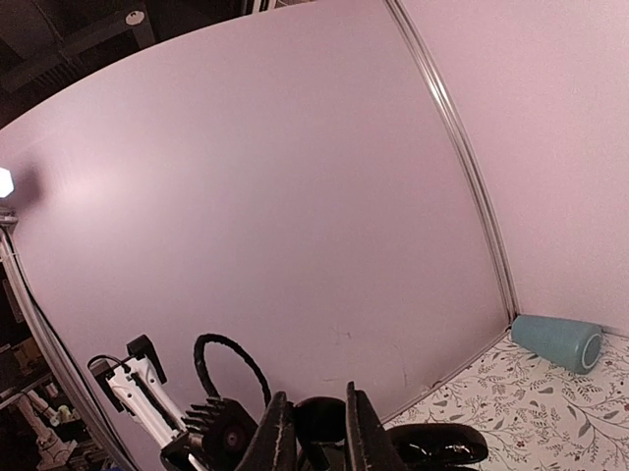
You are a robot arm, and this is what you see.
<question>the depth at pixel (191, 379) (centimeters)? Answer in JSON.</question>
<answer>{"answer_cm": 60.0}</answer>
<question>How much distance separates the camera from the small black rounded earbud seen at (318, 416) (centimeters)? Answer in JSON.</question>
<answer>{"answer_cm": 7.9}</answer>
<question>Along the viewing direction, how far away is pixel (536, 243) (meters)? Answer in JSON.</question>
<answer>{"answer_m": 0.659}</answer>
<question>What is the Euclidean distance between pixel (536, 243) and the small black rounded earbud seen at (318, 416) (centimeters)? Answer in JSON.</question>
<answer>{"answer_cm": 76.9}</answer>
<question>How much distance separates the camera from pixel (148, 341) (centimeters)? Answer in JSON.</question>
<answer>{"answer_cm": 37.5}</answer>
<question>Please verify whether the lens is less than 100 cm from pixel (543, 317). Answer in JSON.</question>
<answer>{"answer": true}</answer>
